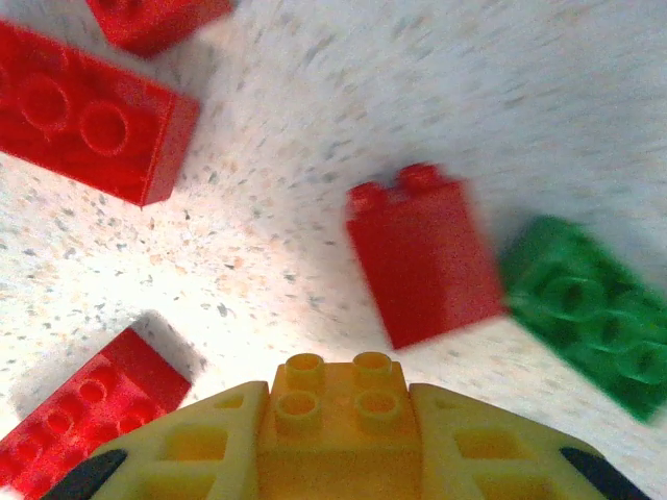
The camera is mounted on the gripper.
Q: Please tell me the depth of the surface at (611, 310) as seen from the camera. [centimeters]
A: Looks like 11.6 centimeters.
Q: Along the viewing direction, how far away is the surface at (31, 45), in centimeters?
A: Around 10.3 centimeters.
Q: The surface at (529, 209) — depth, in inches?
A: Roughly 5.1 inches from the viewpoint.
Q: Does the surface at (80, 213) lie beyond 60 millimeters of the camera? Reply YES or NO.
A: YES
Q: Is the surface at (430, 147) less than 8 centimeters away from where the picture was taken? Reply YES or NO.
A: NO
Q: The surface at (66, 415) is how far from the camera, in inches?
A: The surface at (66, 415) sits about 5.1 inches away.
